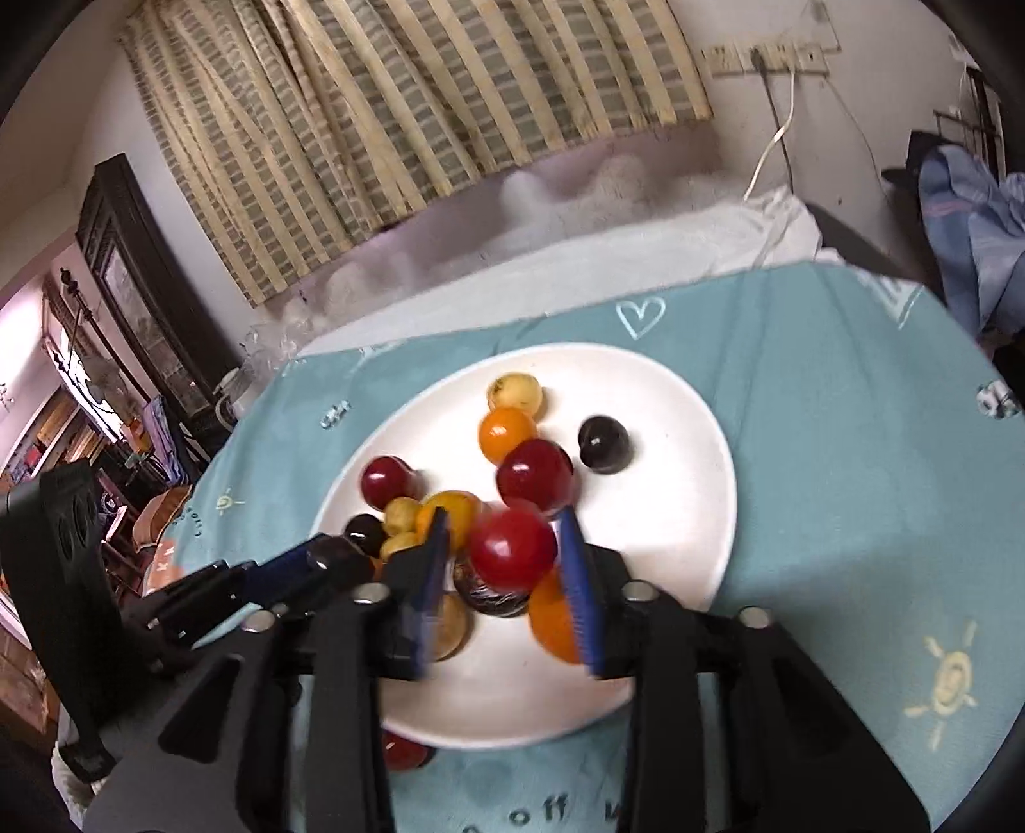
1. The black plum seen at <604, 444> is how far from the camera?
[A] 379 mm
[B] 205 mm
[B] 205 mm
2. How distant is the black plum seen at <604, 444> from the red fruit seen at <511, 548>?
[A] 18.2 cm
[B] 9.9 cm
[B] 9.9 cm
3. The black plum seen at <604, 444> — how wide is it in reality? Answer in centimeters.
2.8 cm.
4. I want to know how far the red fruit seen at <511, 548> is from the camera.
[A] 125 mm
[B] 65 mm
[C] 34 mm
[A] 125 mm
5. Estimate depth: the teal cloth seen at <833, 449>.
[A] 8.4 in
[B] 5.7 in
[B] 5.7 in
